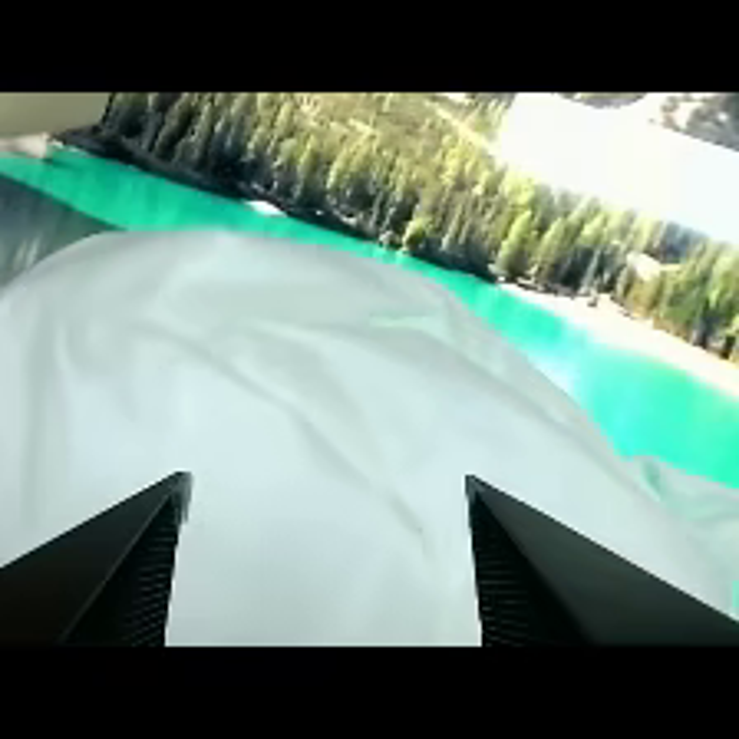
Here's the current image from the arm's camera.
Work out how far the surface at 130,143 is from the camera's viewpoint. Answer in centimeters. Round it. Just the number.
39
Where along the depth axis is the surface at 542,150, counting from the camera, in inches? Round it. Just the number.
14
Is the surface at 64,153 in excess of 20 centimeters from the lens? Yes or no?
yes
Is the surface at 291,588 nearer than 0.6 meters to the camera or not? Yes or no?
yes
